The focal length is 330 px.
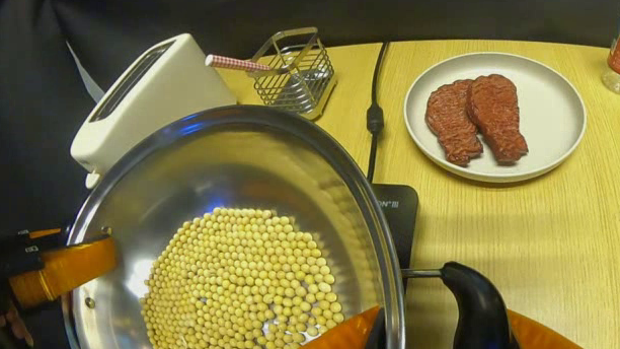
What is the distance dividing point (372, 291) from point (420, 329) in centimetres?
12.2

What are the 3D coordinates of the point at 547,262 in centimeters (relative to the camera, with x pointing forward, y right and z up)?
(21.4, 19.7, -8.9)

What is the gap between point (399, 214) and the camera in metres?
0.24

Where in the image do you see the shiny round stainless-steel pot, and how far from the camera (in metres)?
[238, 172], 0.238 metres

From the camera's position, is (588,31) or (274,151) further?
(588,31)

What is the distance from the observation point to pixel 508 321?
95mm

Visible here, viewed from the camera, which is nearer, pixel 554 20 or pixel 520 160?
pixel 520 160

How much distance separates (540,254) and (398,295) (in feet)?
0.65

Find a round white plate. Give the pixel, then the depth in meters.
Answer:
[552, 112], 0.289 meters

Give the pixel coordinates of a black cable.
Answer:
(375, 112)

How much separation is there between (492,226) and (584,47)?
385 millimetres

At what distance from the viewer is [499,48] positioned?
39.1cm

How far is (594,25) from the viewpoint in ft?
0.99

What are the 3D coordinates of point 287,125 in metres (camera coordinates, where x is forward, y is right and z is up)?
(0.189, -0.014, 0.032)

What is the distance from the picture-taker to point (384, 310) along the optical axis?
4.63 inches

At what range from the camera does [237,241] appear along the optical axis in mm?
236

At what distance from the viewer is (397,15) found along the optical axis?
44.0 cm

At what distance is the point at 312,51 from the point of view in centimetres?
44.5

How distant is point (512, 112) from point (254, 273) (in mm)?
311

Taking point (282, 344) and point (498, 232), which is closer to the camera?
point (282, 344)
